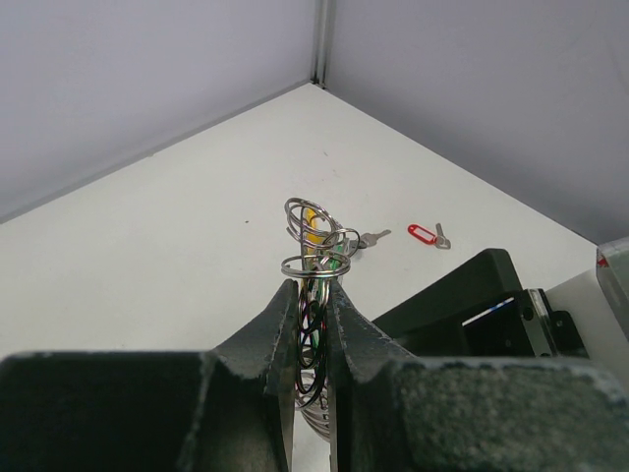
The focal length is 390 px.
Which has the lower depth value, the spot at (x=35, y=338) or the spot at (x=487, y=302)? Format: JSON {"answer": "spot at (x=487, y=302)"}
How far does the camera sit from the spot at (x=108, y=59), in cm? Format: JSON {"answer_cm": 56.5}
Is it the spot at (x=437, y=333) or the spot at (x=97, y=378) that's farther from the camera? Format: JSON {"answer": "spot at (x=437, y=333)"}
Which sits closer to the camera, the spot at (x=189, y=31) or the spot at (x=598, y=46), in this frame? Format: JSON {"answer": "spot at (x=598, y=46)"}
